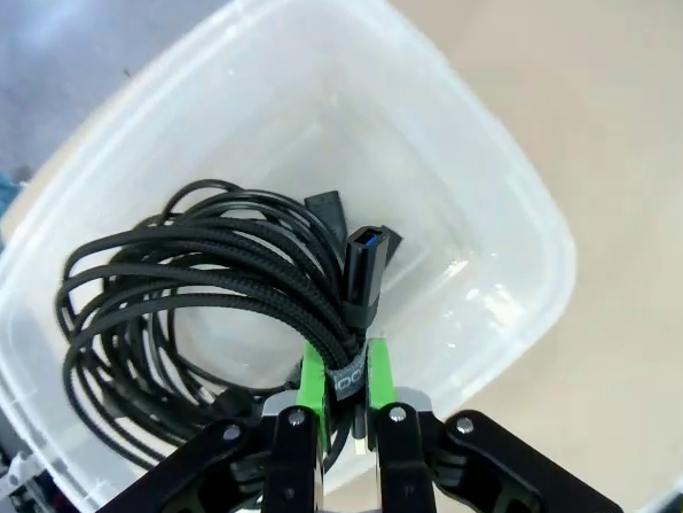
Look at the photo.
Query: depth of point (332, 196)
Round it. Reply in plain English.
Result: Looks like 26 cm.
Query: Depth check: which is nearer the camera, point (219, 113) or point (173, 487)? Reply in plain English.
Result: Should be point (173, 487).
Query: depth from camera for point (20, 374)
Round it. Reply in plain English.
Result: Roughly 22 cm from the viewpoint.
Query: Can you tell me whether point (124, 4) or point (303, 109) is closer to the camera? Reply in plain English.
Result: Point (303, 109) is nearer the lens.
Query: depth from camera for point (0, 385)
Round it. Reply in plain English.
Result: I'd say 20 cm.
